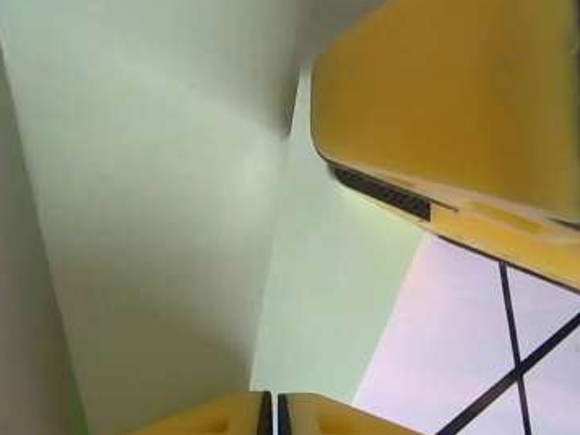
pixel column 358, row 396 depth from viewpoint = 13.5cm
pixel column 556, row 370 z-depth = 20.4cm
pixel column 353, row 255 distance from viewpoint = 13.5cm
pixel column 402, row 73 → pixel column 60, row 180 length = 4.9cm
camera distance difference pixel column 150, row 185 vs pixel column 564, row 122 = 3.8cm
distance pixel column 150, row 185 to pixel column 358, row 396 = 6.5cm
